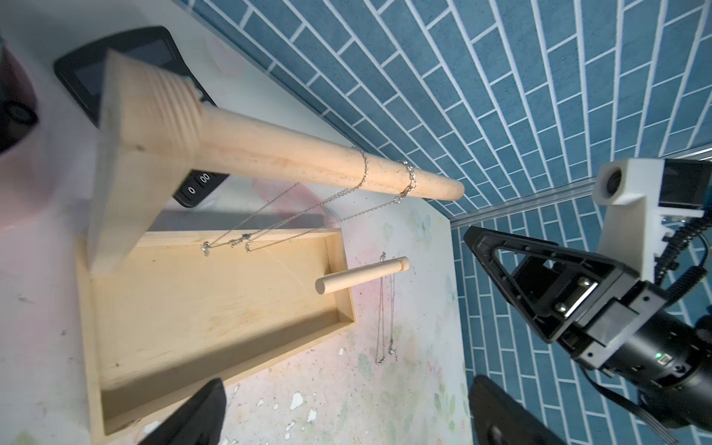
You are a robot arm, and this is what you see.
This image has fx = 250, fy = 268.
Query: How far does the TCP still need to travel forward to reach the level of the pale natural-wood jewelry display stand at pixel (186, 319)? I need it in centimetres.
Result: Approximately 13.7 centimetres.
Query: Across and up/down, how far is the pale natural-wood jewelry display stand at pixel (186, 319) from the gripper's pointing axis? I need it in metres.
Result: It's 0.170 metres to the left and 0.102 metres down.
